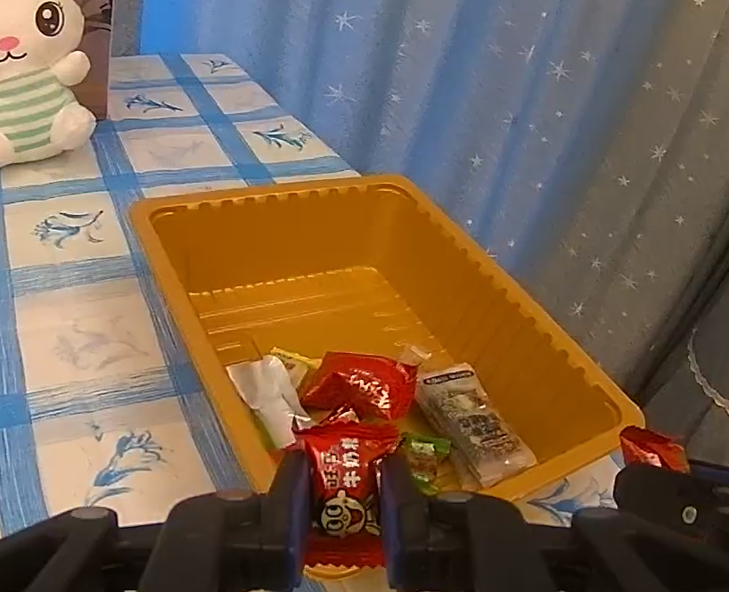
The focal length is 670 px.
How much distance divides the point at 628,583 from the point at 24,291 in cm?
42.8

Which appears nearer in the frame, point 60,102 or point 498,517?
point 498,517

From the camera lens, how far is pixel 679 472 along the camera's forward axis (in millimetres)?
190

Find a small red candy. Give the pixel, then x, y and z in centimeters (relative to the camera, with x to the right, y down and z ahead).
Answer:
[347, 491], at (-0.4, 4.3, 14.3)

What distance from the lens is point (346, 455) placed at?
0.491 ft

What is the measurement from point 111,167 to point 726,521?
0.541 meters

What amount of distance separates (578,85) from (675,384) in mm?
651

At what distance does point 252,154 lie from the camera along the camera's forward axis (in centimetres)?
61.2

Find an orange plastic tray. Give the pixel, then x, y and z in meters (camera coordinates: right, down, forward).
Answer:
(552,326), at (0.115, 0.019, 0.397)

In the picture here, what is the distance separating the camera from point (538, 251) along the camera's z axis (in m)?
1.254

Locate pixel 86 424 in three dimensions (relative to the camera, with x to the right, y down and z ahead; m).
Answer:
(-0.154, 0.071, 0.343)

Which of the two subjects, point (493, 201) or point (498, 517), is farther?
point (493, 201)

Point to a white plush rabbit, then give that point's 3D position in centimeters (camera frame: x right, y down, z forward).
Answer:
(22, 61), at (-27.8, -19.4, 47.0)

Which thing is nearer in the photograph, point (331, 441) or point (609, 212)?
point (331, 441)

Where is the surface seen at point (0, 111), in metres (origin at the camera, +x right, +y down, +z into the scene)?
(-0.302, -0.155, 0.480)

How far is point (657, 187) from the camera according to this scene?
3.829 ft

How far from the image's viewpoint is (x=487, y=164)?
1.078 metres

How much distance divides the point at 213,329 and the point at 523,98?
2.508 ft

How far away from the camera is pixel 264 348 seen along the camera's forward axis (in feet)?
1.387

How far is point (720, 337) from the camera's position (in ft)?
3.845
